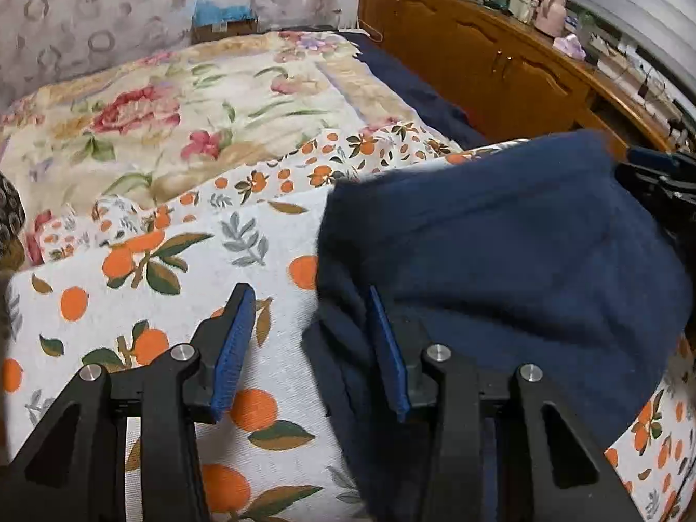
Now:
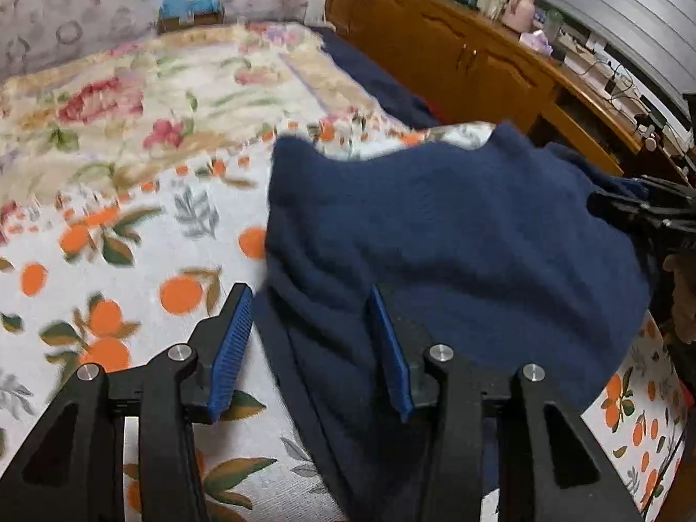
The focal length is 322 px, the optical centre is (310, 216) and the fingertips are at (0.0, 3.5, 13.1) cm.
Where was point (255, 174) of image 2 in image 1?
[303, 197]
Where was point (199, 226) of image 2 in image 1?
[247, 253]
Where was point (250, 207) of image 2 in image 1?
[300, 233]
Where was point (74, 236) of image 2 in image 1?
[116, 260]
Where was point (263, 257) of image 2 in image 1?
[314, 288]
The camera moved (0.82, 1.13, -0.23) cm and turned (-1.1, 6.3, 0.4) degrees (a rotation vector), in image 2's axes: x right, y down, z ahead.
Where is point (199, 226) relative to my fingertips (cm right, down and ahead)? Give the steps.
In image 1: (247, 253)
Lens distortion: small
Without the rotation = (247, 253) rotated by (1.1, -6.3, -0.4) degrees = (210, 248)
Shift in y = 248 - 226 = 22 px
Pixels from centre = 248 - 216 = 32 px
Depth = (focal length * move down - pixels from centre * move ahead) / shift = (322 * 1.13 - 32 * (-0.23)) / 22 = (363.86 - (-7.36)) / 22 = 371.22 / 22 = 16.9 cm
Right of the camera ≈ -6.1 cm
Down from the camera ≈ 0.6 cm
From the fingertips = (right, down, depth) - fingertips = (-6.1, 0.6, 16.9) - (0.0, 3.5, 13.1) = (-6.1, -2.9, 3.8) cm
Would closing now pinch that exact spot? no
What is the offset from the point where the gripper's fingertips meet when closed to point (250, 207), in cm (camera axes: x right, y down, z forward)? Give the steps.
In image 1: (300, 233)
Lens distortion: small
Without the rotation = (300, 233) rotated by (1.1, -6.3, -0.4) degrees = (264, 227)
Shift in y = 227 - 207 = 20 px
Pixels from centre = 227 - 216 = 11 px
Depth = (focal length * move down - pixels from centre * move ahead) / shift = (322 * 1.13 - 11 * (-0.23)) / 20 = (363.86 - (-2.53)) / 20 = 366.39 / 20 = 18.3 cm
Right of the camera = (x - centre x) * depth / focal length = (250 - 310) * 18.3 / 322 = -3.4 cm
Down from the camera = (y - centre y) * depth / focal length = (207 - 216) * 18.3 / 322 = -0.5 cm
From the fingertips = (right, down, depth) - fingertips = (-3.4, -0.5, 18.3) - (0.0, 3.5, 13.1) = (-3.4, -4.0, 5.2) cm
Would closing now pinch that exact spot? no
